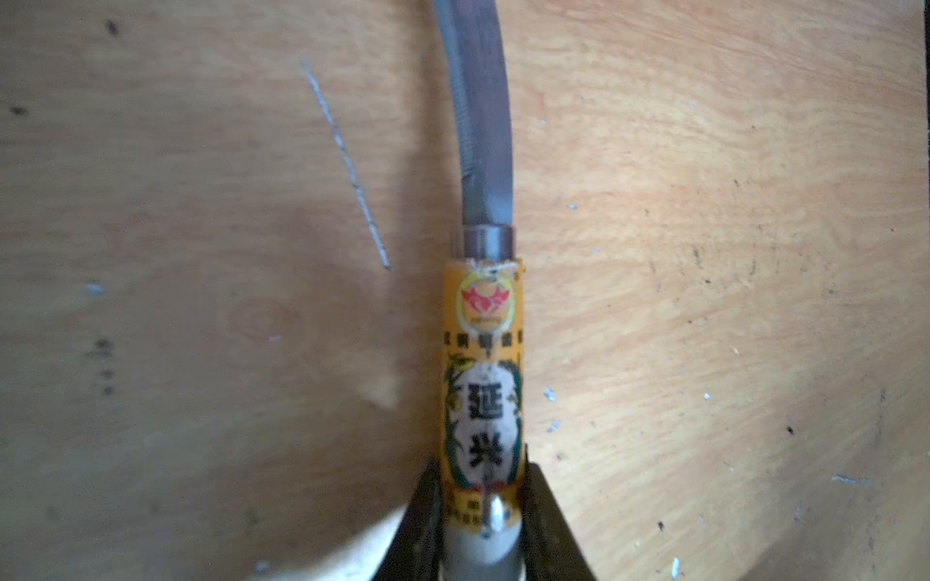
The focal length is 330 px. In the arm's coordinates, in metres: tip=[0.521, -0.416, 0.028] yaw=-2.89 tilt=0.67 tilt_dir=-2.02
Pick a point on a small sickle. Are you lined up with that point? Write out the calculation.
Small sickle: at (483, 383)
Spot straight below the gripper: (476, 478)
Offset right in the image: about -0.008 m, after correcting for the viewing angle (in raw pixels, the point is right of the landing spot)
Offset up in the image: about 0.031 m
Image right, in the arm's axes = (cos(yaw), sin(yaw)) = (cos(-2.89), sin(-2.89)) = (-0.969, -0.249)
Image up, in the arm's axes = (-sin(yaw), cos(yaw)) = (0.249, -0.969)
Move = offset right * image right + offset up * image up = -0.008 * (-0.969, -0.249) + 0.031 * (0.249, -0.969) = (0.015, -0.028) m
Goal = tip + move = (0.521, -0.416) + (0.015, -0.028) = (0.536, -0.444) m
Length of the move = sqrt(0.015^2 + (-0.028)^2) = 0.032 m
Lined up (within 0.02 m)? 0.032 >= 0.02, so no
